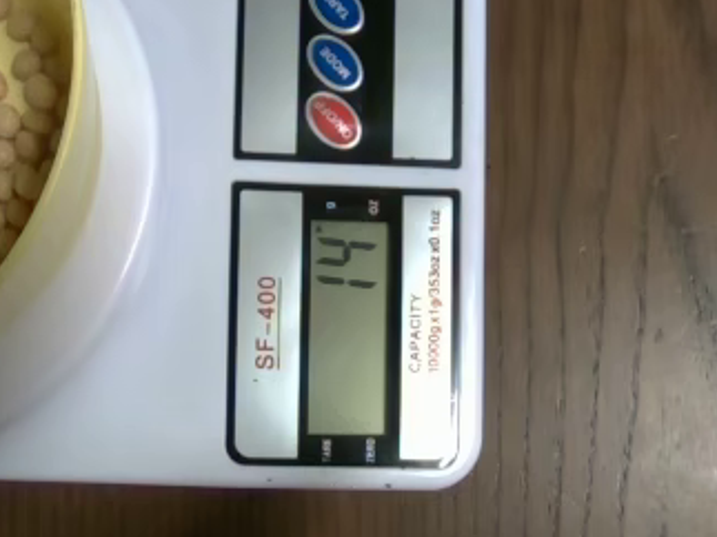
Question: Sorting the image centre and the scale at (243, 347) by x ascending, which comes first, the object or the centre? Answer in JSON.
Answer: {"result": "the object"}

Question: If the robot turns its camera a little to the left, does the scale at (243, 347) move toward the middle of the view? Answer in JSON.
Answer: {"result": "yes"}

